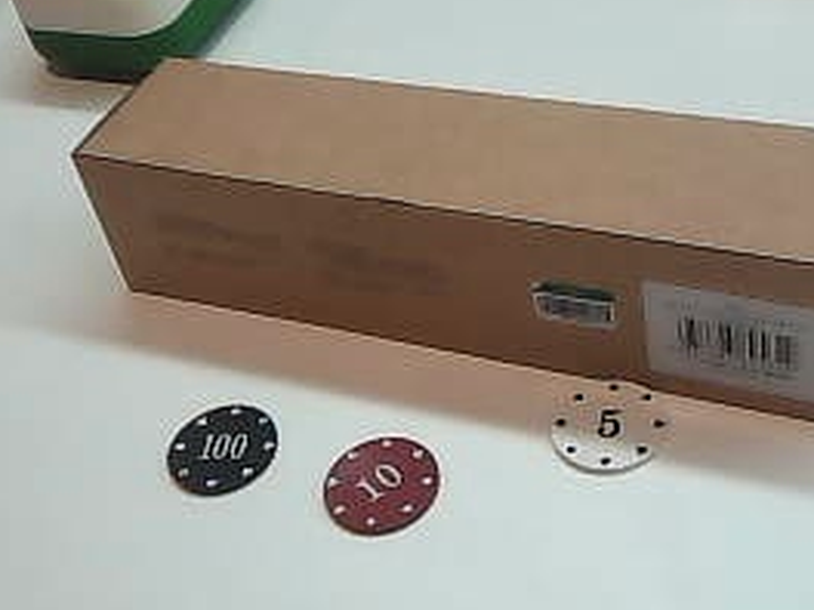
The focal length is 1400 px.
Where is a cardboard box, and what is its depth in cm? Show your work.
Location: (507, 235)
Edges: (480, 355), (508, 98)
Apparent size = sqrt((508 - 480)^2 + (355 - 98)^2) = 259 px
True size: about 9.0 cm
Depth = focal length * true size / apparent size = 1400 * 9.0 / 259 = 48.6 cm
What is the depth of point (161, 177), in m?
0.499
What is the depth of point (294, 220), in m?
0.485
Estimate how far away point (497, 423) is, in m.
0.469
